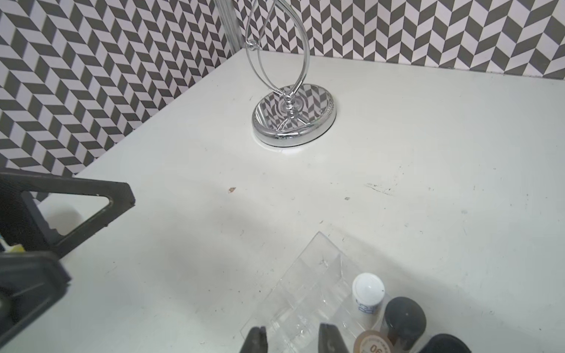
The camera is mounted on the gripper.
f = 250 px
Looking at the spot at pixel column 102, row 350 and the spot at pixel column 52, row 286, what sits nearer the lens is the spot at pixel column 52, row 286.
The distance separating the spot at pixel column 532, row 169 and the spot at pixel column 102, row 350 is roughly 52 centimetres.
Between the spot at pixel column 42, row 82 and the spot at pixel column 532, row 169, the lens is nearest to the spot at pixel column 532, row 169.
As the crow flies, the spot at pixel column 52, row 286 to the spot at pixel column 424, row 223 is 31 centimetres.
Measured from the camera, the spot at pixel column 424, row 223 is 28 centimetres away.
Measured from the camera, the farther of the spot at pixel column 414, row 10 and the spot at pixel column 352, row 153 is the spot at pixel column 414, row 10.
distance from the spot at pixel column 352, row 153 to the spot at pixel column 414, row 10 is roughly 27 centimetres
